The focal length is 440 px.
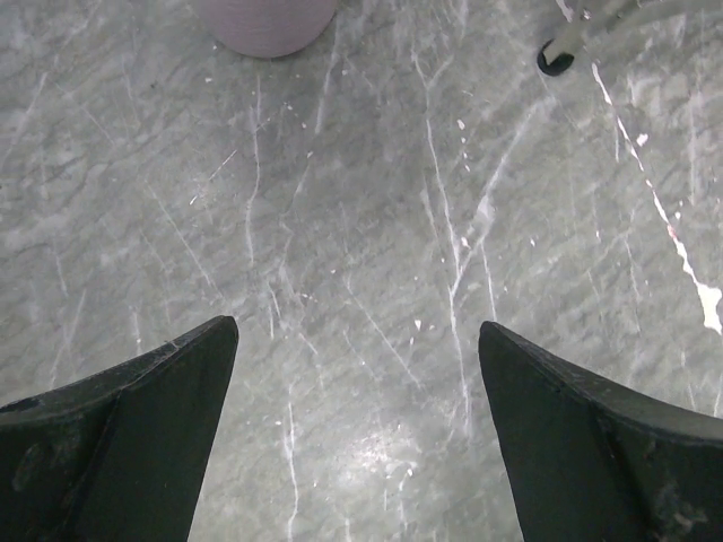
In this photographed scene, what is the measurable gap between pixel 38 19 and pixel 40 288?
0.190 metres

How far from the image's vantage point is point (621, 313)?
31.8 cm

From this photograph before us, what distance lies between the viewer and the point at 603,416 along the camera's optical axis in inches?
2.98

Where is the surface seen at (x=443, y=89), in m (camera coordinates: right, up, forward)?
(0.058, 0.129, 0.309)

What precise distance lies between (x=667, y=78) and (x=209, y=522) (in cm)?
46.3

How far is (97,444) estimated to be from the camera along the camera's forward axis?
72mm

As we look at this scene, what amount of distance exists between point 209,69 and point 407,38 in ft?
0.460

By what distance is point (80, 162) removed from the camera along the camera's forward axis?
0.314 m

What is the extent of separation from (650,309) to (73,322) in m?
0.420

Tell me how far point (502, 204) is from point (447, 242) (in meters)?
0.047

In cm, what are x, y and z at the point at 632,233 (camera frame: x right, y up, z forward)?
(19.5, 2.9, 31.4)

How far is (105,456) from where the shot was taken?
0.239ft

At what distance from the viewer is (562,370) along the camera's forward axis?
0.326 ft

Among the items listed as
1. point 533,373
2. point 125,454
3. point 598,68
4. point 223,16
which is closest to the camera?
point 125,454

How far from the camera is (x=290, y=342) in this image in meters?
0.321

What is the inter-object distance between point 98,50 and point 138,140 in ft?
0.224

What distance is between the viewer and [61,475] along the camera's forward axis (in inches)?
2.51

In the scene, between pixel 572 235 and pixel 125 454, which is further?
pixel 572 235

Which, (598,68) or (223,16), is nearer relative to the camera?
(223,16)

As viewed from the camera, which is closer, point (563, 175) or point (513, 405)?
point (513, 405)

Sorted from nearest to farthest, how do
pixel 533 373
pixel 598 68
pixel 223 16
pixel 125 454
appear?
pixel 125 454, pixel 533 373, pixel 223 16, pixel 598 68

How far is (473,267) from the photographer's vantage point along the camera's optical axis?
31.7 centimetres

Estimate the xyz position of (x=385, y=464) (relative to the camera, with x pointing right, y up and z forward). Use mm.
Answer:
(19, -141, 327)
